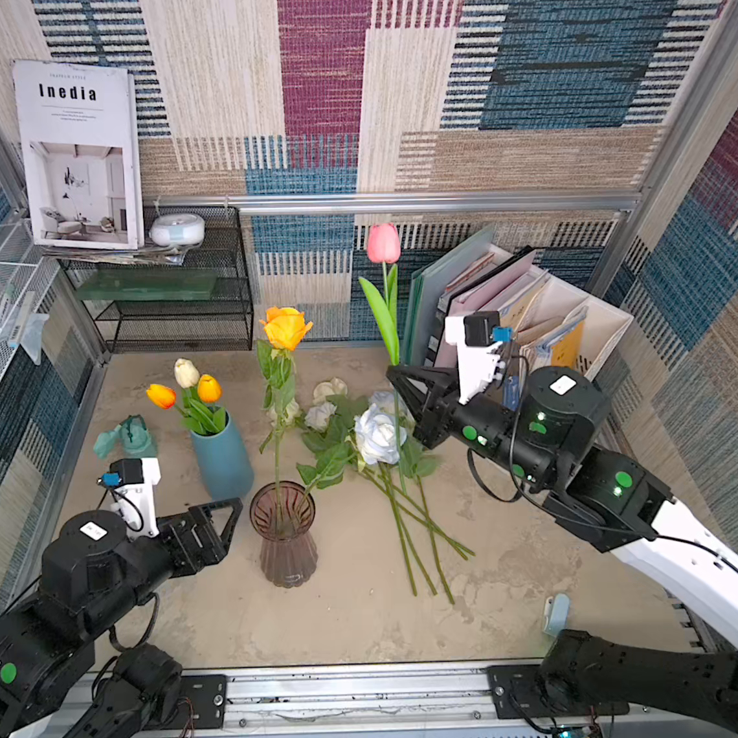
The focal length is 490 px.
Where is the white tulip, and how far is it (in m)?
(186, 374), 0.746 m
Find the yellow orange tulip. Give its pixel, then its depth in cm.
(209, 389), 72.2 cm
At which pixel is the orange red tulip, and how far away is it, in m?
(164, 397), 0.743 m
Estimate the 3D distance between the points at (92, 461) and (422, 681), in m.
0.752
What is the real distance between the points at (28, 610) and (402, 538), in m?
0.633
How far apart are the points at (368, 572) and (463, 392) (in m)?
0.494
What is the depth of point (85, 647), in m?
0.437
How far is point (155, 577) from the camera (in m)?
0.523
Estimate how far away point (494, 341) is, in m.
0.490
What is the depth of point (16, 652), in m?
0.415
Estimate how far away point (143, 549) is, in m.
0.531
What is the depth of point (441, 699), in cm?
76.4
